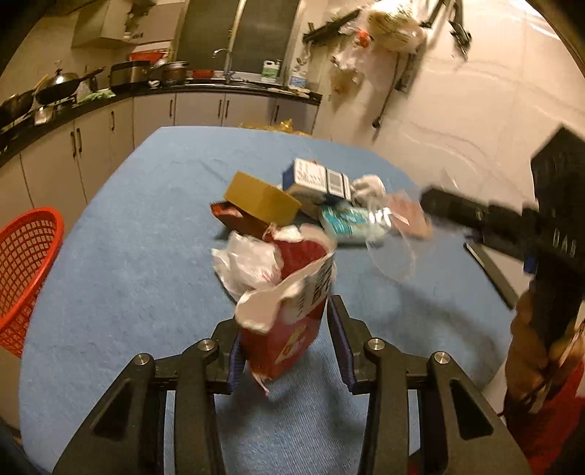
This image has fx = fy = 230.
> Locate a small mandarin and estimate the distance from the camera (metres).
no small mandarin in this image
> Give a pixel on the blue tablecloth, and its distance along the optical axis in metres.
(128, 255), 0.16 m
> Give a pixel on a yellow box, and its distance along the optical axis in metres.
(260, 199), 0.19 m
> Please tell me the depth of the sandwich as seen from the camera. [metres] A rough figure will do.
no sandwich in view
